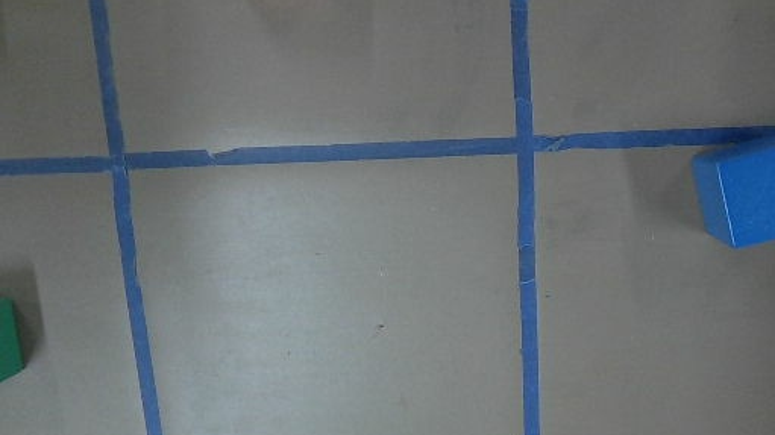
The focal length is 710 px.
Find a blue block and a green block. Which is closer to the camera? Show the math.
Blue block: at (756, 187), depth ≈ 37.1 cm
Green block: at (11, 361), depth ≈ 43.8 cm
Compare the depths: 37.1 < 43.8
Closer to the camera: blue block
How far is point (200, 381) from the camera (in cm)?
45.2
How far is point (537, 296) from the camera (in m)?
0.438
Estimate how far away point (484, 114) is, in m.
0.416
